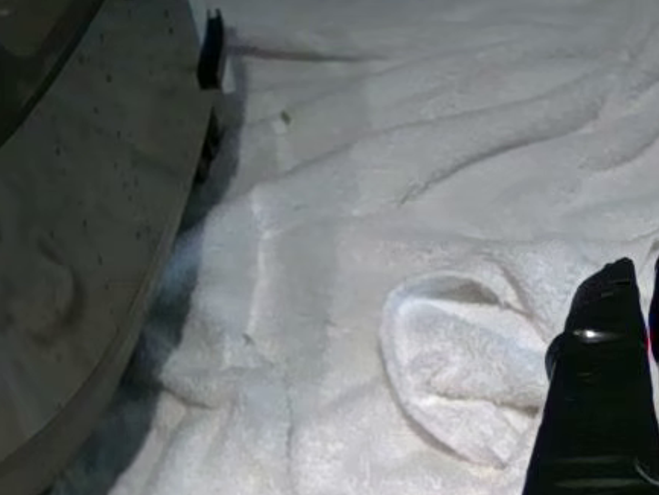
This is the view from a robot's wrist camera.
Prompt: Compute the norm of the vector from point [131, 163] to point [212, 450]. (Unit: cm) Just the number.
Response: 10.6

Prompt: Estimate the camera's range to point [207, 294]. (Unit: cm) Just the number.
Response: 44.4

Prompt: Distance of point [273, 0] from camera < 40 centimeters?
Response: No.

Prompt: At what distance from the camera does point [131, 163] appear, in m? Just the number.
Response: 0.376

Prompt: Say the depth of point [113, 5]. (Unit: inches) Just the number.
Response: 14.4

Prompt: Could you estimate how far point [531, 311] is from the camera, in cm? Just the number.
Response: 39.7

